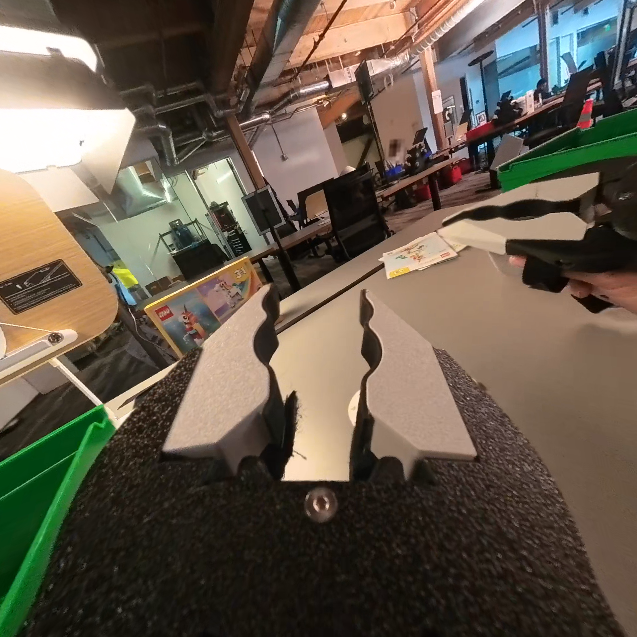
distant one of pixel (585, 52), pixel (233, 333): pixel (585, 52)
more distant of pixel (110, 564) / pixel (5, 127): pixel (5, 127)
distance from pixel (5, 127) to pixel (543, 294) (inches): 25.6
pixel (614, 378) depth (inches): 7.4
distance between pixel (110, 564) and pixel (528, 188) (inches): 11.7
